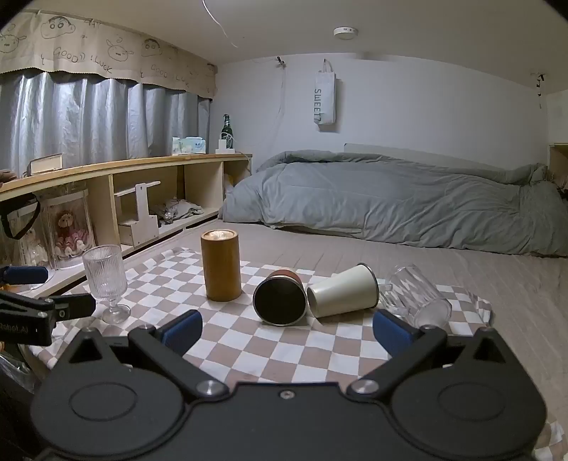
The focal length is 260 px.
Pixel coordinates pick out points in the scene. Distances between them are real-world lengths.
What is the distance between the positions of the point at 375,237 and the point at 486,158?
941 mm

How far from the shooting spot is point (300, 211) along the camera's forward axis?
115.1 cm

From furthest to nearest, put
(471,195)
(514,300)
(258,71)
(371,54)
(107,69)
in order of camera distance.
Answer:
(258,71)
(371,54)
(471,195)
(107,69)
(514,300)

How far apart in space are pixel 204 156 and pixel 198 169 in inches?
9.01

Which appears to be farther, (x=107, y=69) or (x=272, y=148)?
(x=272, y=148)

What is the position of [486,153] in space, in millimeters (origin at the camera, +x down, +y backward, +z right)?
(-550, -1179, 1164)

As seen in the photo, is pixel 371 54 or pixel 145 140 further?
pixel 371 54

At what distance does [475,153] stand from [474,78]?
1.590 feet

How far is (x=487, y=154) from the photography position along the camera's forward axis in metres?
1.178

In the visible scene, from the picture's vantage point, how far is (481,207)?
1015 millimetres

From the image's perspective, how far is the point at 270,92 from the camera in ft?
4.692

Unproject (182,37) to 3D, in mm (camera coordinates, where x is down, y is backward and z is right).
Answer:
(-1086, -963, -558)

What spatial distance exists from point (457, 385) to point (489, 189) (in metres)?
1.455

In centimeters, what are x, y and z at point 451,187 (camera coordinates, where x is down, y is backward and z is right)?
(-29.2, -112.3, 80.4)

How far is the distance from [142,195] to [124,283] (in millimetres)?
513

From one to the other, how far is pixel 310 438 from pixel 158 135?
4.921 feet

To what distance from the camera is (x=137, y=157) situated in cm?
105.8

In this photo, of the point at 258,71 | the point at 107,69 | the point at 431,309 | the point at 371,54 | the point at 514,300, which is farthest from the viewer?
the point at 258,71

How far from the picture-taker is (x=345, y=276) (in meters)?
0.441

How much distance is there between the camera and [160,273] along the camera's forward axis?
56.4 cm

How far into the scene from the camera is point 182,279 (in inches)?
21.52

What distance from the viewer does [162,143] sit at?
124.9 centimetres

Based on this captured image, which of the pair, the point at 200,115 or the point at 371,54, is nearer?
the point at 371,54
